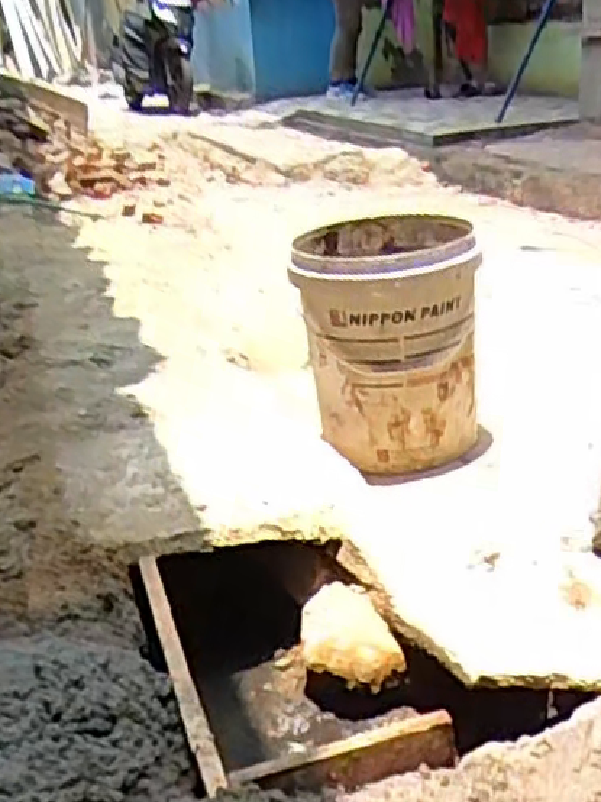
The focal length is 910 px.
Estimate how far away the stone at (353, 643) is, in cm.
113.5
